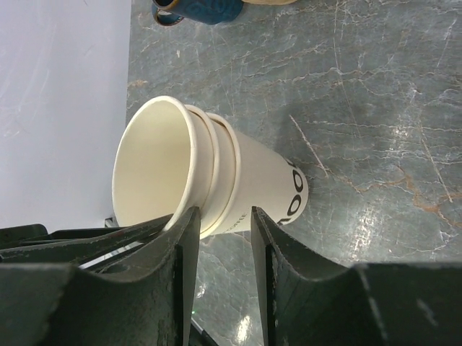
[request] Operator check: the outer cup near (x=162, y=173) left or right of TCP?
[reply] To reach the outer cup near (x=162, y=173), the hand has to go left.
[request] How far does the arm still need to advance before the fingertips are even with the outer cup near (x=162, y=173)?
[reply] Only counting the approach direction, the outer cup near (x=162, y=173) is forward of the fingertip plane by 5.8 centimetres.
